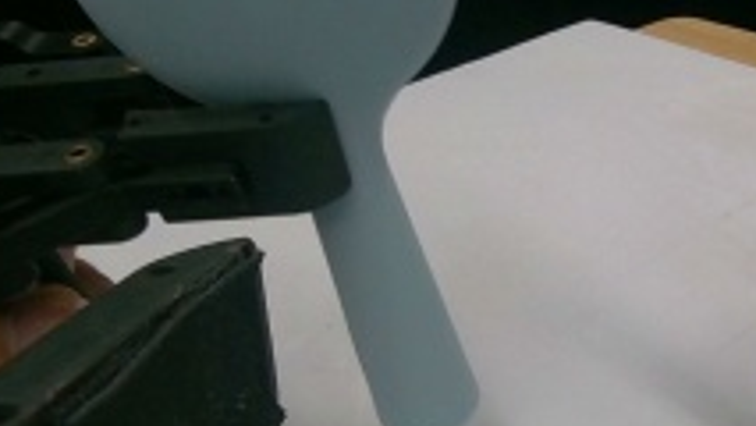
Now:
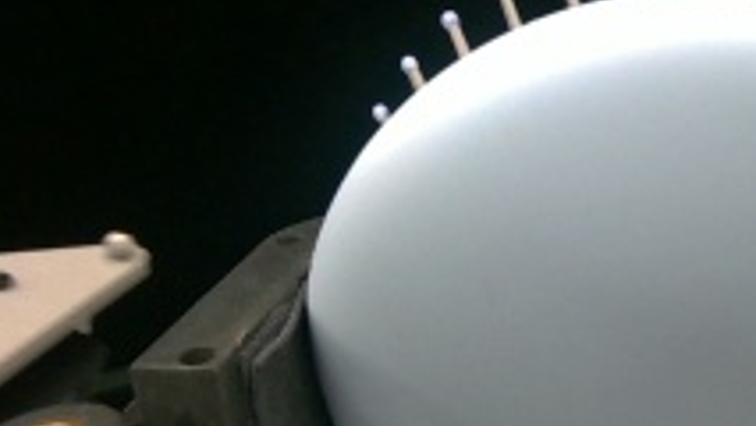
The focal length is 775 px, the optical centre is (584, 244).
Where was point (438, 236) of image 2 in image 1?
out of view
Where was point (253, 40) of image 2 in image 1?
out of view
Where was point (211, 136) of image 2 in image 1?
hidden
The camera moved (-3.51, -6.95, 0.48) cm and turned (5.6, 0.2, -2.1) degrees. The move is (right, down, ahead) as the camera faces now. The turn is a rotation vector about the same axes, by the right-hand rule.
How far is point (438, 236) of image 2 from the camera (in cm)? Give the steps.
In image 1: out of view, so can't triangulate
Estimated depth ≈ 7.2 cm
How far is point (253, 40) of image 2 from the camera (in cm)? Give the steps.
In image 1: out of view, so can't triangulate
Estimated depth ≈ 103.8 cm
